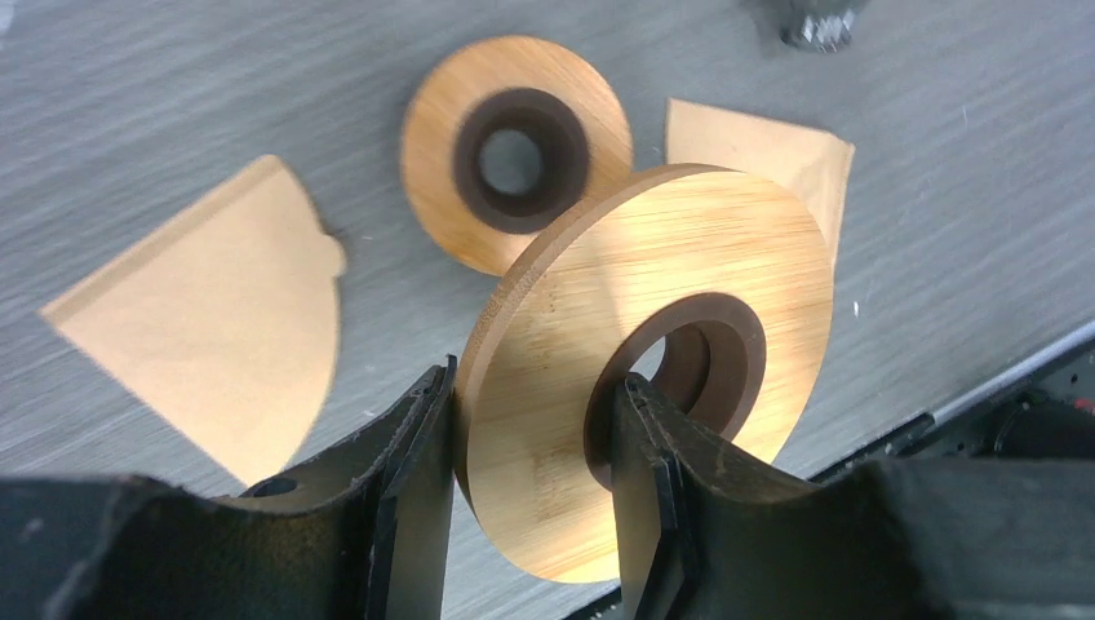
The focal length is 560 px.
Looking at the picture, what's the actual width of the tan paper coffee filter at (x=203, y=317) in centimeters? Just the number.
10.7
